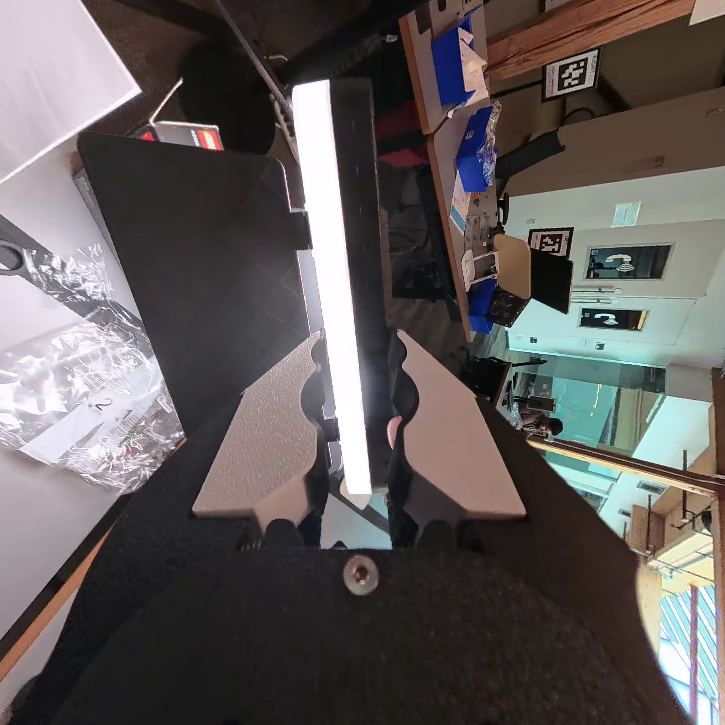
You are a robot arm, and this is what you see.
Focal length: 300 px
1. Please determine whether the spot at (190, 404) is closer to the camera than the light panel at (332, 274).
no
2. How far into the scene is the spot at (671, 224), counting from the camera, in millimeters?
3407 millimeters
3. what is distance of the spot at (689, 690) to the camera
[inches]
157.8 inches
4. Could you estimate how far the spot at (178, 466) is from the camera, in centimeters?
7.1 centimeters
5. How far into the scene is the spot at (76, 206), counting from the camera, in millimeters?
436 millimeters
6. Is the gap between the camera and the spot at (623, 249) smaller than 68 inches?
no
